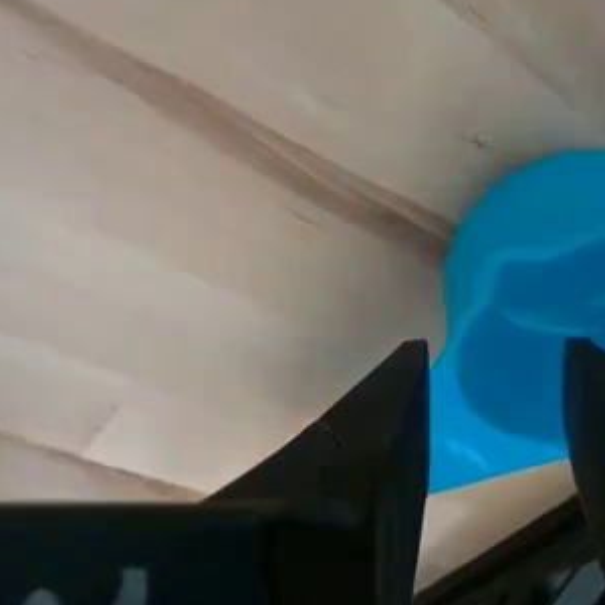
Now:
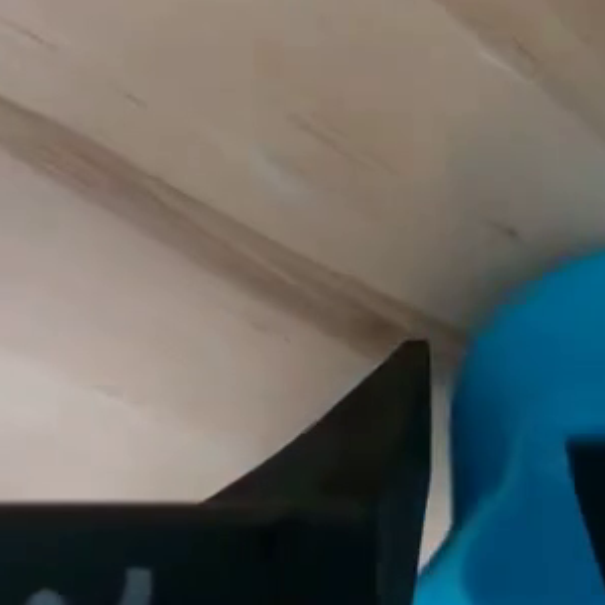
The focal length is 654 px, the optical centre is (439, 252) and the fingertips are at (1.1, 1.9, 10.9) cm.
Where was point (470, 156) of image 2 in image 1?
[446, 89]
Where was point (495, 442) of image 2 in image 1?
[475, 282]
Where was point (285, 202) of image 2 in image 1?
[319, 123]
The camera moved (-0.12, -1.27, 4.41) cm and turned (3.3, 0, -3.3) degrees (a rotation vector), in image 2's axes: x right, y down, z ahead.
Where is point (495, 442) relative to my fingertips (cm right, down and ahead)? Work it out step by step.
Same point in image 1: (475, 282)
Lens distortion: small
Without the rotation = (475, 282) rotated by (-3.3, 0, 3.3) degrees = (472, 322)
Disparity in y = 322 - 442 = -120 px
Pixels from centre = 322 - 252 = 70 px
Depth = (focal length · move down - pixels from centre · move ahead) / disparity = (654 · (-1.27) - 70 · 4.41) / (-120) = (-830.58 - 308.7) / (-120) = -1139.28 / (-120) = 9.5 cm
Right of the camera = (x - centre x) · depth / focal length = (495 - 439) · 9.5 / 654 = 0.8 cm
Down from the camera = (y - centre y) · depth / focal length = (442 - 252) · 9.5 / 654 = 2.8 cm
Offset = (right, down, depth) - fingertips = (0.8, 2.8, 9.5) - (1.1, 1.9, 10.9) = (-0.3, 0.9, -1.4) cm
Between the fingers? yes
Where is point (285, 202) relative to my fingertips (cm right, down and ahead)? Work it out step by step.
Same point in image 1: (319, 123)
Lens distortion: small
Without the rotation = (319, 123) rotated by (-3.3, 0, 3.3) degrees = (327, 155)
Disparity in y = 155 - 202 = -47 px
Pixels from centre = 155 - 252 = -97 px
Depth = (focal length · move down - pixels from centre · move ahead) / disparity = (654 · (-1.27) - (-97) · 4.41) / (-47) = (-830.58 - (-427.77)) / (-47) = -402.81 / (-47) = 8.6 cm
Right of the camera = (x - centre x) · depth / focal length = (285 - 439) · 8.6 / 654 = -2.0 cm
Down from the camera = (y - centre y) · depth / focal length = (202 - 252) · 8.6 / 654 = -0.7 cm
Offset = (right, down, depth) - fingertips = (-2.0, -0.7, 8.6) - (1.1, 1.9, 10.9) = (-3.1, -2.6, -2.3) cm
Between the fingers? no
